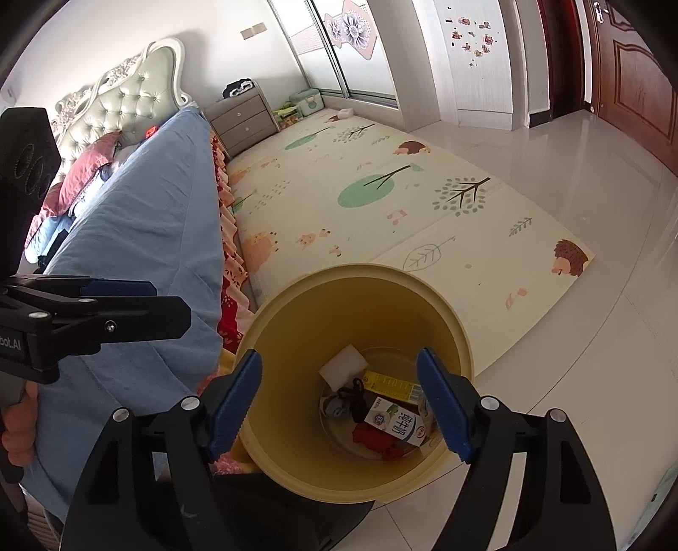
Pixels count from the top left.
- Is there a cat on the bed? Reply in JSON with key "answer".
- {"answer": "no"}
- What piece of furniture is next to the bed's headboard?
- A grey drawer chest
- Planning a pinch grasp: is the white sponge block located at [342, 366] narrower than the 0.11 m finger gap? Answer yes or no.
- yes
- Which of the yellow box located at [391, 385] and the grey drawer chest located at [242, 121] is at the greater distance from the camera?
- the grey drawer chest
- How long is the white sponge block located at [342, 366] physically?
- 0.084 m
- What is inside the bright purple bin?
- The bin is tan rather than purple, and it holds several small items, including cartons and a white block.
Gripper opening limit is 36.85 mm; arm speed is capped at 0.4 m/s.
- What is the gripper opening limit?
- 36.85 mm
